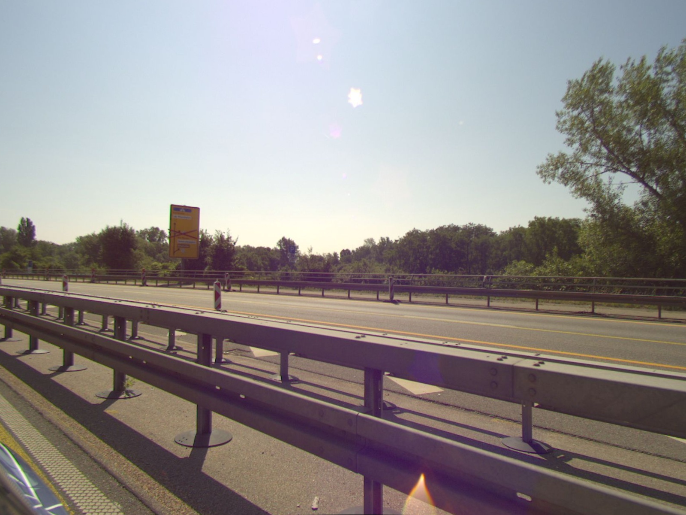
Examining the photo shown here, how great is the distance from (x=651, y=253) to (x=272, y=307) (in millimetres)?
16937

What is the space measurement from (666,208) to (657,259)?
2225 mm

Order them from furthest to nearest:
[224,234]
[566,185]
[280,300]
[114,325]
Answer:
[224,234]
[566,185]
[280,300]
[114,325]

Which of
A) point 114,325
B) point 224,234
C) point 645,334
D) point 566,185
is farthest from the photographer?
point 224,234

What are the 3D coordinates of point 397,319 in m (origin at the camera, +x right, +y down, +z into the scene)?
(1.82, 2.02, 14.32)

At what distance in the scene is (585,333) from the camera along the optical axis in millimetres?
11210

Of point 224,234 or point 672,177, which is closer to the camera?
point 672,177

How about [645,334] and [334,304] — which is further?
[334,304]

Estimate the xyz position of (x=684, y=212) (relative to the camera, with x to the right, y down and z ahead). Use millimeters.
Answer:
(13951, -1782, 16960)

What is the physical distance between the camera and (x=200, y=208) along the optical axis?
43574mm

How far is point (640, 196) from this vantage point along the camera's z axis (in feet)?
73.8

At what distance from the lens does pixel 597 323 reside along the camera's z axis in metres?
12.8

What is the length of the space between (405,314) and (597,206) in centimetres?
1179

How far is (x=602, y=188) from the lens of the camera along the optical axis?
73.5ft

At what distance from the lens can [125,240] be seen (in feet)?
174

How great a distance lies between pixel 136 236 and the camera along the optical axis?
54.6 meters

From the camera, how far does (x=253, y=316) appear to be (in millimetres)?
15645

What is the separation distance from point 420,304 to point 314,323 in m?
7.24

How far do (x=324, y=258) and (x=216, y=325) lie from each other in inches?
796

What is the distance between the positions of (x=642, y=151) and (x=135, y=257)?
5189cm

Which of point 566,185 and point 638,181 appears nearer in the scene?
point 638,181

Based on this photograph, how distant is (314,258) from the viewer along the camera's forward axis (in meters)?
33.6

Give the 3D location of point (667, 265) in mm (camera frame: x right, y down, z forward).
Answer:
(14444, 341, 18528)
